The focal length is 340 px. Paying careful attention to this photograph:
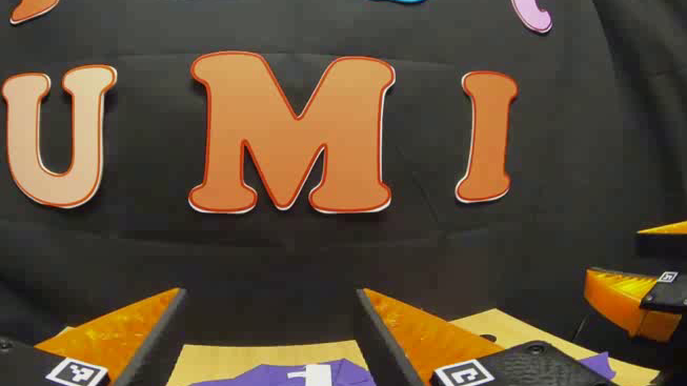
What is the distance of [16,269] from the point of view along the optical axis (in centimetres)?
48.7

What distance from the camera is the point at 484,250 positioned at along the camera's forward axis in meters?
0.756

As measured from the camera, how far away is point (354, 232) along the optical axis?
65.9 centimetres

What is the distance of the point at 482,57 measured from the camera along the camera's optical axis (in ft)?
2.188

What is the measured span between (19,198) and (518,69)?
1.196 meters

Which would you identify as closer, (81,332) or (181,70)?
(81,332)

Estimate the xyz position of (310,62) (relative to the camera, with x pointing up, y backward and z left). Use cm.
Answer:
(26.9, -57.1, 5.3)

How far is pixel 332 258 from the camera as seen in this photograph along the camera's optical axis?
66.1cm

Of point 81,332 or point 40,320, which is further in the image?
point 40,320

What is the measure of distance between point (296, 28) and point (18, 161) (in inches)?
26.24

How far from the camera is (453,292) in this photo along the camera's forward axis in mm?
771

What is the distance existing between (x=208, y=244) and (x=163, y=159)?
0.201 metres

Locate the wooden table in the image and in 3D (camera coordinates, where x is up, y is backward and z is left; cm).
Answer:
[226, 360], at (-43.7, -63.9, 23.0)

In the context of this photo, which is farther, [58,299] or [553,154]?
[553,154]

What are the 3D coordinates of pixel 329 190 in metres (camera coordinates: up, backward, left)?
(0.004, -0.613, 0.024)

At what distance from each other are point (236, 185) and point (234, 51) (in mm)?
280

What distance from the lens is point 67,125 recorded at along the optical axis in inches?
18.71

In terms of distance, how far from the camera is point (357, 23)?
1.912 ft
